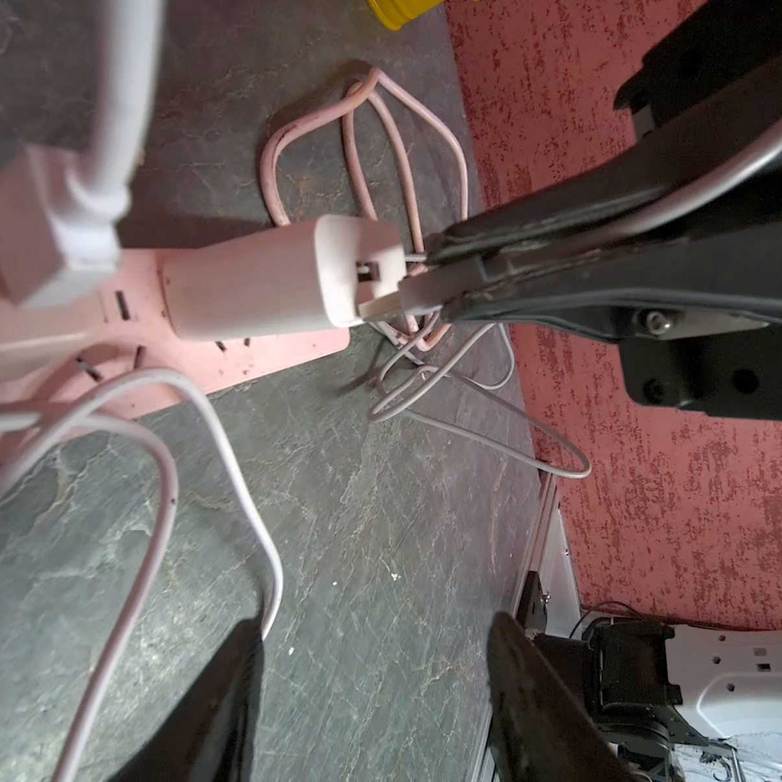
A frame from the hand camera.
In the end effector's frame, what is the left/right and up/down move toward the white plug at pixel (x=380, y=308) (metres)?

You'd move 0.002 m right and 0.054 m up.

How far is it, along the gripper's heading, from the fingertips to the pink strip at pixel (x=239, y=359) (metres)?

I'd say 0.081 m.

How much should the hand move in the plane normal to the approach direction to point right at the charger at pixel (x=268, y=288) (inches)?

Go 1.1 in left and 2.3 in up.

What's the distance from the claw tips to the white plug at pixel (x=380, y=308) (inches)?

2.8 in.

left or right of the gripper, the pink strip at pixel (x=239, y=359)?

Left, as far as I can tell.

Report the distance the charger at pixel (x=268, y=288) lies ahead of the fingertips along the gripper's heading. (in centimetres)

Approximately 4.8 cm.

